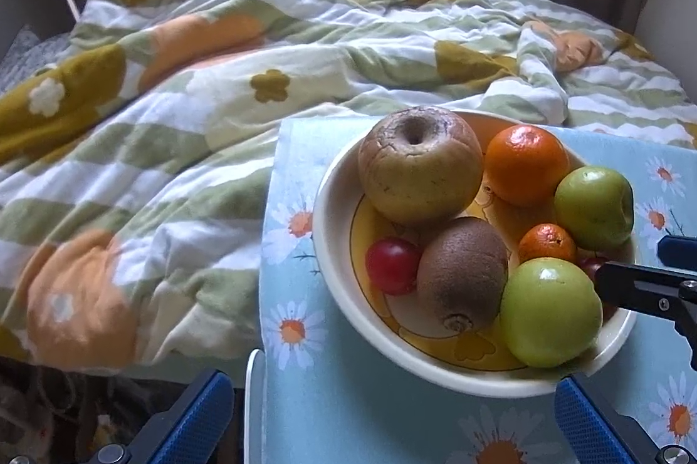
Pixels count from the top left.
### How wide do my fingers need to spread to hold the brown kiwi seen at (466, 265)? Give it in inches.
Roughly 1.7 in

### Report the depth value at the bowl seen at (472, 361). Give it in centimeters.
Roughly 19.5 cm

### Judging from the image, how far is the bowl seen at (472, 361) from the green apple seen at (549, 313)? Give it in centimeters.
Roughly 5.2 cm

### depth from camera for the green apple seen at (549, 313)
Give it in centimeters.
Roughly 16.3 cm

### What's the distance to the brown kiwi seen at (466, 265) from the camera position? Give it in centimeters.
Roughly 18.0 cm

